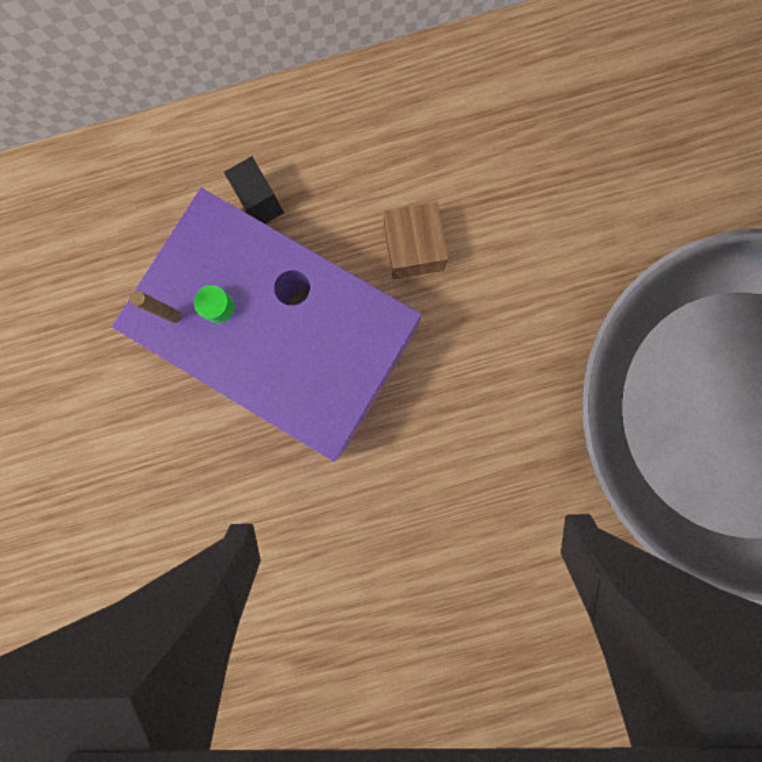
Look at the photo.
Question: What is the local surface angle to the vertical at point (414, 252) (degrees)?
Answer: 90 deg

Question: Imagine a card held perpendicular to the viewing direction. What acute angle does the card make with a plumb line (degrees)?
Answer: 85 deg

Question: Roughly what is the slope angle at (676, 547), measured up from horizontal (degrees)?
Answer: 30 deg

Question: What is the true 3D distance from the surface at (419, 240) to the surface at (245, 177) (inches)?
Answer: 4.7 inches

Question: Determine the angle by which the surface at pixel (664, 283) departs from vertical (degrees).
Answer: 61 deg

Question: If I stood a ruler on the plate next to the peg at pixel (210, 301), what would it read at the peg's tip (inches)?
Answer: 0.5 inches

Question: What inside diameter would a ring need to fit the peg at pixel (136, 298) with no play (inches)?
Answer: 0.3 inches

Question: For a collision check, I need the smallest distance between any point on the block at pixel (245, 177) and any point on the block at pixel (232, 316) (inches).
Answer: 0.2 inches

